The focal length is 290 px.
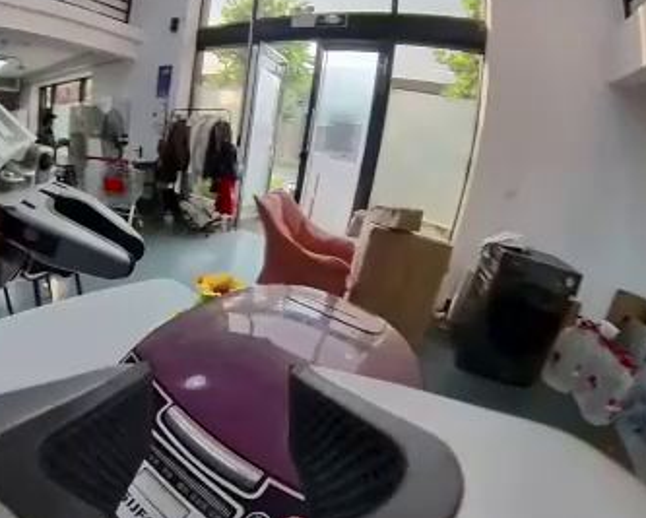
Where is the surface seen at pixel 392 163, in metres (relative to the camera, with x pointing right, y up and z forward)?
(0.747, 0.954, 3.047)

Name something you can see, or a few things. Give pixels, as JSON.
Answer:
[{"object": "purple lid", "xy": [268, 356]}, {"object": "panel", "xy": [194, 497]}]

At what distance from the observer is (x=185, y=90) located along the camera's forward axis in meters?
3.305

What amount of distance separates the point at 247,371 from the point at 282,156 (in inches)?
141.56

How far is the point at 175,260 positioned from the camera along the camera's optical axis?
259.7 centimetres

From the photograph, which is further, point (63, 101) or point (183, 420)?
point (63, 101)

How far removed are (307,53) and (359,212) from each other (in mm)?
1966

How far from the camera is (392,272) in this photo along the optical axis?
197.5 centimetres

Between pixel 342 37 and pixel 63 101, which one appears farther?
pixel 63 101

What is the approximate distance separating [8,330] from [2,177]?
49.3cm

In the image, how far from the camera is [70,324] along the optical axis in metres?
0.456

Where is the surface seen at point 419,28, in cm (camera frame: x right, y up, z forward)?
(112.0, 220.2, 251.9)

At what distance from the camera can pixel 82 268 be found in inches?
6.69

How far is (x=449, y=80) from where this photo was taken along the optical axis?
2660 mm

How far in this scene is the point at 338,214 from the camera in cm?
335.0

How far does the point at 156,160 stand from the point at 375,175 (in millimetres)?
2930

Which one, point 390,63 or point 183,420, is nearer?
point 183,420

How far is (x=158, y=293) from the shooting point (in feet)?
2.234
